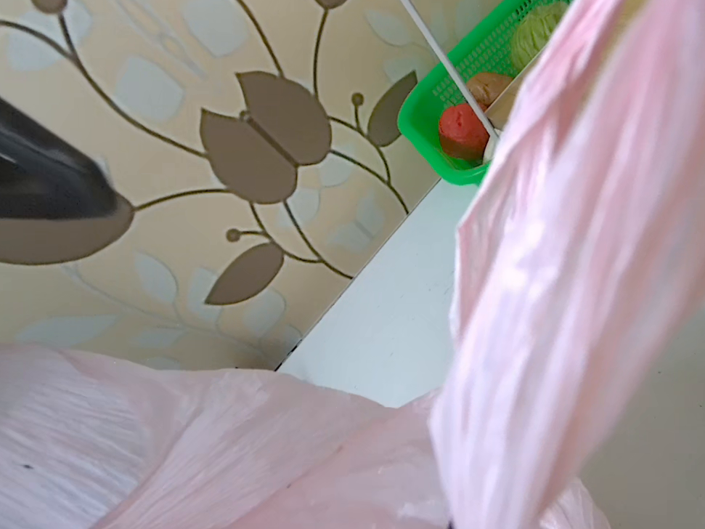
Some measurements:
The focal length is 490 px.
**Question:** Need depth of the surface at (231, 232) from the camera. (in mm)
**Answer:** I'd say 693 mm.

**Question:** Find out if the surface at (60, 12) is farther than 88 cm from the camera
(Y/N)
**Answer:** N.

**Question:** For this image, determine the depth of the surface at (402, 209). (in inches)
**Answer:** About 30.1 in.

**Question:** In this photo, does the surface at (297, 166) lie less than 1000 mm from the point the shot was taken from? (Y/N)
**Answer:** Y.

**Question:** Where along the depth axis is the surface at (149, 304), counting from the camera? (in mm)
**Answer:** 693 mm or so.

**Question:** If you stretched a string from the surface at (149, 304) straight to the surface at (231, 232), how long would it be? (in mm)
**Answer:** About 126 mm apart.

